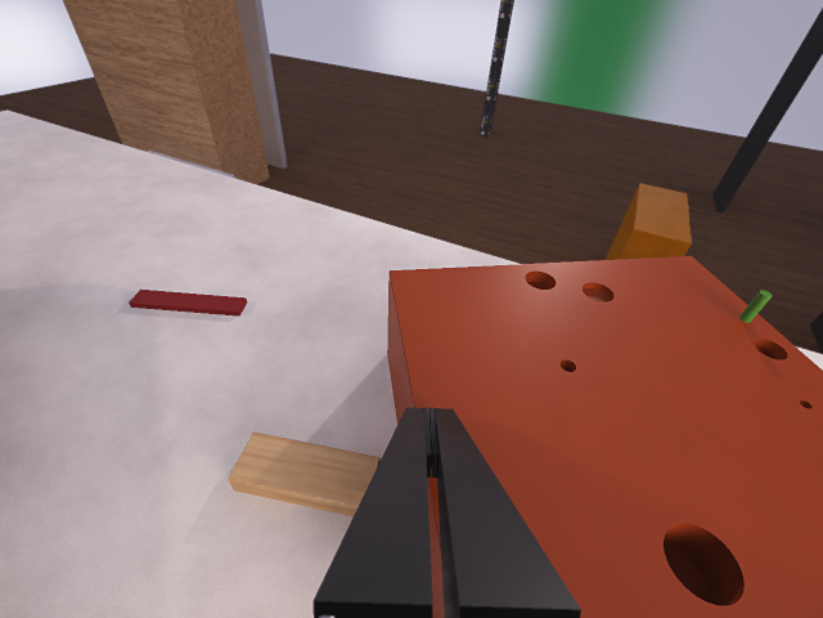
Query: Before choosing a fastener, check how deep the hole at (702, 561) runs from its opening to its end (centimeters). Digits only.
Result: 1.9
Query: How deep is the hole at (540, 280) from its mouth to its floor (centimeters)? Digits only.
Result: 0.8
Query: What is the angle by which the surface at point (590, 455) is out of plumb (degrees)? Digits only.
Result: 90
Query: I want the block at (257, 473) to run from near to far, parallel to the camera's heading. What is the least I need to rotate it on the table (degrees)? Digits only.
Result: 82
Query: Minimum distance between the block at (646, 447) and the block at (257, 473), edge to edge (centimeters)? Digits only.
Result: 1.2
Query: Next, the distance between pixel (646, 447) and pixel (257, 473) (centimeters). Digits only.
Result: 17.1
